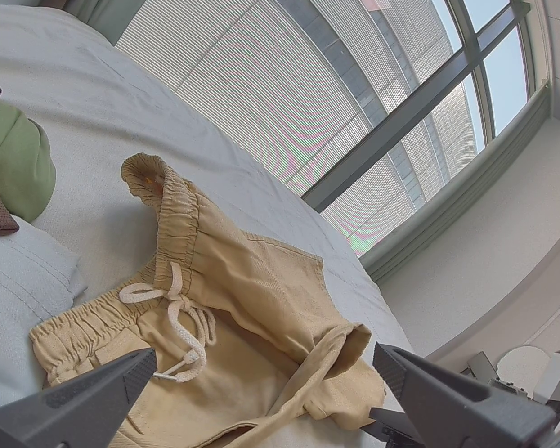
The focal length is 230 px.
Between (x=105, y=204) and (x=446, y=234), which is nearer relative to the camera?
(x=105, y=204)

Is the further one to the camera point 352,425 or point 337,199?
point 337,199

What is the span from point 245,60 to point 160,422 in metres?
1.187

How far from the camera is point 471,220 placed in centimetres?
161.9

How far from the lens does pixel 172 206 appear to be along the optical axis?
164 millimetres

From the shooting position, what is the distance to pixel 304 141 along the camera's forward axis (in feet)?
4.184

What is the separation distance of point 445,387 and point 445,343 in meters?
1.998

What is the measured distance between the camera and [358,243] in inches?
71.37

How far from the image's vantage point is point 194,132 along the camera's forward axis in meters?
0.603

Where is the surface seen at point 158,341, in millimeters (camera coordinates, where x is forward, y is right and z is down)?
(132, -80, 79)

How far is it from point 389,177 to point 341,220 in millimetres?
441

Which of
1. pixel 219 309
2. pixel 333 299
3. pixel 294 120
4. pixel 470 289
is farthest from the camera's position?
pixel 470 289

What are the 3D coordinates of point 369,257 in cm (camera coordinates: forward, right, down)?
(174.6, 69.2, 25.8)

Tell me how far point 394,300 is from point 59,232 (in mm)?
2100

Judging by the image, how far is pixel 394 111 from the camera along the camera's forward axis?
1202 mm

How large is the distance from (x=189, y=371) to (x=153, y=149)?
1.126 ft

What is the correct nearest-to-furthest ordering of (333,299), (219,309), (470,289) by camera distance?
(219,309) < (333,299) < (470,289)

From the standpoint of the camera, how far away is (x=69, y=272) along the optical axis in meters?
0.118

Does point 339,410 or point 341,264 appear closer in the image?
point 339,410

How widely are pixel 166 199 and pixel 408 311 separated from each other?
2023mm

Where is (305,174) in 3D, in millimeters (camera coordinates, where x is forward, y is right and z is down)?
(1404, 154, -299)

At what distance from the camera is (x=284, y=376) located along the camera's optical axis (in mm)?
207

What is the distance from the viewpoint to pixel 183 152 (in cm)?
42.7
